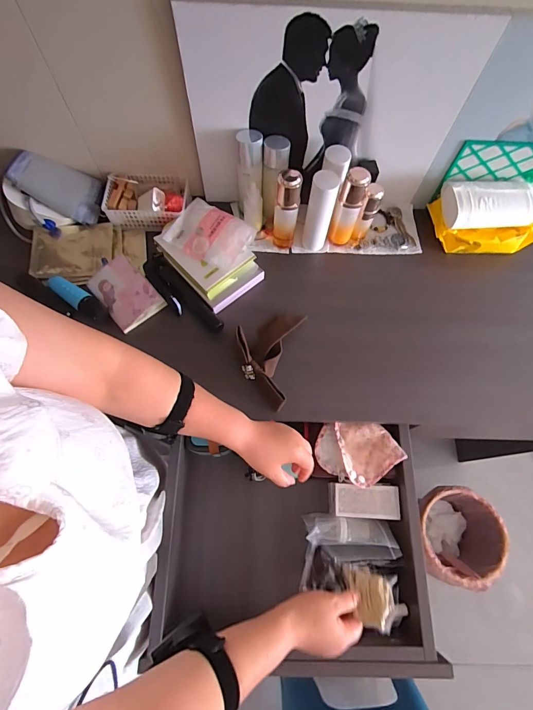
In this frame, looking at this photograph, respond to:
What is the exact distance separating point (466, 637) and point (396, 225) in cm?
140.1

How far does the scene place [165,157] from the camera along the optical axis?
0.760m

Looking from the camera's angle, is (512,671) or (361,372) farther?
(512,671)

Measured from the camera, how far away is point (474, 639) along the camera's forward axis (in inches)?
48.37

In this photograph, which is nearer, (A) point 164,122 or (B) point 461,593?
(A) point 164,122

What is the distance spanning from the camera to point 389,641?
1.806 feet

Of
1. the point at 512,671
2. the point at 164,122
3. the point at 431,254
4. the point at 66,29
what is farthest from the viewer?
the point at 512,671

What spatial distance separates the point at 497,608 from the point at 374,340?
1236 millimetres

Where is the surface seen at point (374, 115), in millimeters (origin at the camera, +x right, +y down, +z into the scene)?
(183, -404, 603)

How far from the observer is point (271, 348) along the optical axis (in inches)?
24.87

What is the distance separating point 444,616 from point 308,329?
1.267 metres

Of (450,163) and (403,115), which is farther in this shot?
(450,163)

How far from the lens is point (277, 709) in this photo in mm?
1184

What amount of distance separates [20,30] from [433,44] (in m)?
0.631

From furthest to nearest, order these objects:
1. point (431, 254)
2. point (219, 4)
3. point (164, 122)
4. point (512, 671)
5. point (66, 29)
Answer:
point (512, 671), point (431, 254), point (164, 122), point (66, 29), point (219, 4)

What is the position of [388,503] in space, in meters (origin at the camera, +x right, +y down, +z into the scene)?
(0.212, 0.259, 0.624)

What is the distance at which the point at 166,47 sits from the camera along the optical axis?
53.4cm

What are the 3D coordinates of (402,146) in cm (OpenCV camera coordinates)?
(24.8, -38.2, 65.5)

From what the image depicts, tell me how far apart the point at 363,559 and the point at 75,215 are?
0.839 meters

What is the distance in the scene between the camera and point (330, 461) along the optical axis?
63.6cm

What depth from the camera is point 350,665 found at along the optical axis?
52.4 centimetres

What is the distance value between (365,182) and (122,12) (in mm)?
417

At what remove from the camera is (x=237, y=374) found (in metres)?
0.662
